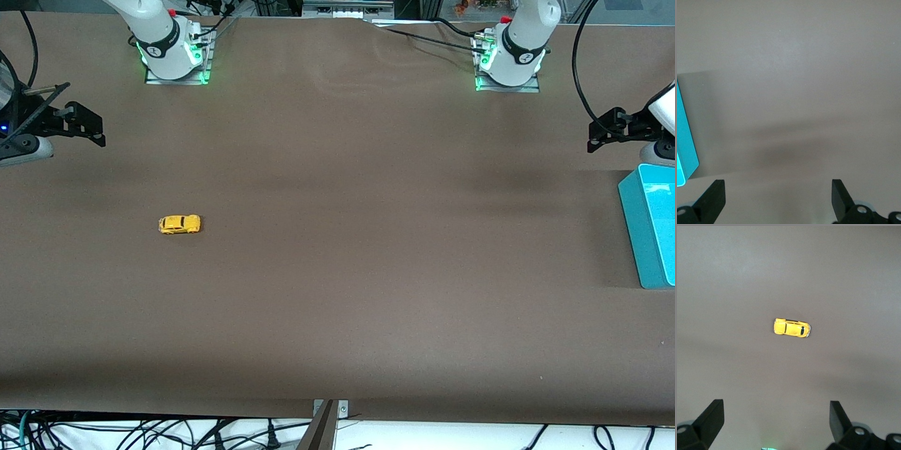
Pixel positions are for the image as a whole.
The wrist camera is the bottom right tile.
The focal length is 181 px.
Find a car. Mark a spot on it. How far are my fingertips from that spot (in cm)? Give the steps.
Where the fingertips would meet: pixel (778, 404), depth ≈ 16.4 cm
Car: pixel (792, 327), depth ≈ 52.2 cm
Ahead = object depth − fingertip depth = 52.2 − 16.4 = 35.8 cm
Right of the fingertips ≈ 1.7 cm
Down from the fingertips ≈ -9.1 cm
Distance = √(ahead² + right² + down²) = √(35.8² + 1.7² + (-9.1)²) = 37.0 cm
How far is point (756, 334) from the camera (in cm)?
57.2
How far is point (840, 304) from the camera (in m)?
0.534
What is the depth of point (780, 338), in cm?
56.9
